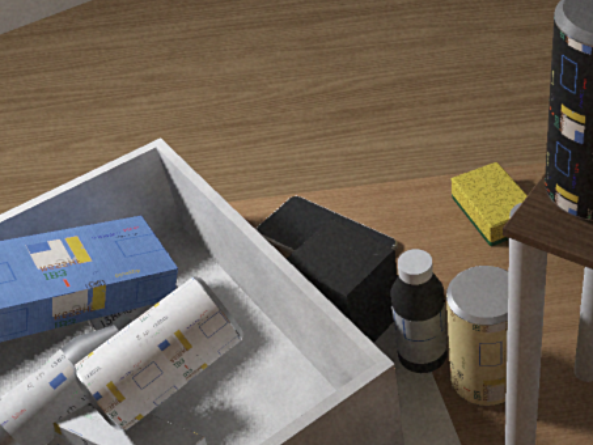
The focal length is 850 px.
The photo places the box near (x=60, y=278) at a depth of 793 mm.
From the viewpoint of this photo, the sponge near (x=487, y=199) is 911 mm away.
Along the camera's viewing axis, the can near (x=479, y=334) is 688 mm out.
From where the picture was taken, the surface at (x=155, y=22) is about 2754 mm away.
